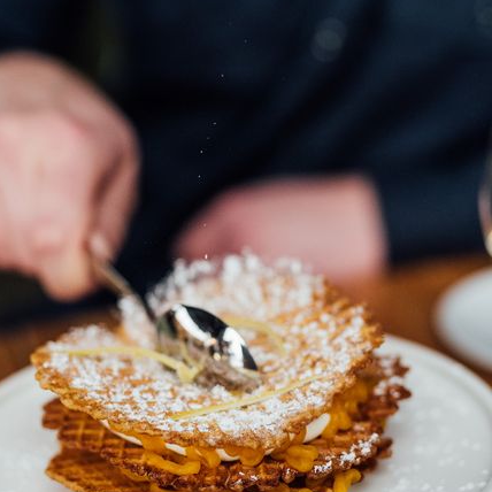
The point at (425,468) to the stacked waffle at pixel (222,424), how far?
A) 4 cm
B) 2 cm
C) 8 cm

C

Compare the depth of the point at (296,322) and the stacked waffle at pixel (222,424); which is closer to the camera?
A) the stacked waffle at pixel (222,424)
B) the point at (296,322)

A

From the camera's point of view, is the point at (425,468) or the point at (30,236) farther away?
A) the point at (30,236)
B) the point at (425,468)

A

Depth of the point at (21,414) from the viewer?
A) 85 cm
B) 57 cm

B

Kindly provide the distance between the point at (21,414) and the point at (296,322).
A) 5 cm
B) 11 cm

B

